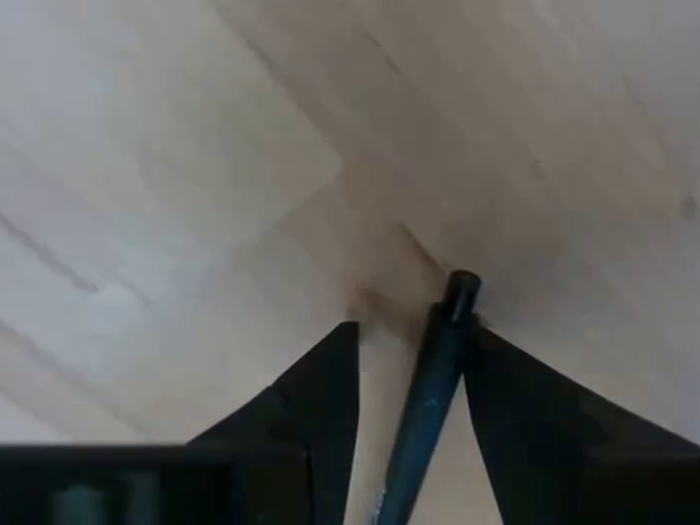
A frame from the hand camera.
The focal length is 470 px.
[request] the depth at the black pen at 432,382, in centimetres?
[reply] 11.4 centimetres
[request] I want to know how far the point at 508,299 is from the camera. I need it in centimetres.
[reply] 10.7 centimetres
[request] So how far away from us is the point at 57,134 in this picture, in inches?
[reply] 3.9 inches
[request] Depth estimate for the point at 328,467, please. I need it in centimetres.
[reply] 6.9 centimetres
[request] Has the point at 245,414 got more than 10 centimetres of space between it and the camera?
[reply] no
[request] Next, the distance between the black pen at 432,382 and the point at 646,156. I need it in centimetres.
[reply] 6.7 centimetres
